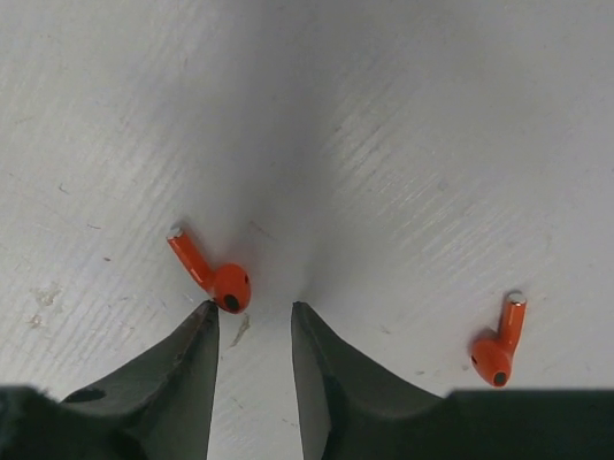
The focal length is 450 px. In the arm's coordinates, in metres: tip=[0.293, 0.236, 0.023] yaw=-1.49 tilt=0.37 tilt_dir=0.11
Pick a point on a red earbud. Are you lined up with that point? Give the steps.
Red earbud: at (225, 284)
Where the gripper would land: (255, 302)
Offset right in the picture ≈ -0.009 m
Offset up in the picture ≈ 0.011 m
Picture right, in the arm's axes = (cos(yaw), sin(yaw)) = (cos(-1.49), sin(-1.49)) = (0.081, -0.997)
Picture up, in the arm's axes = (-sin(yaw), cos(yaw)) = (0.997, 0.081)
Move = offset right * picture right + offset up * picture up = -0.009 * (0.081, -0.997) + 0.011 * (0.997, 0.081) = (0.010, 0.010) m
Target = tip + move = (0.293, 0.236) + (0.010, 0.010) = (0.303, 0.246) m
Length of the move = sqrt(0.010^2 + 0.010^2) = 0.014 m
Lined up (within 0.02 m)? 0.014 < 0.02, so yes
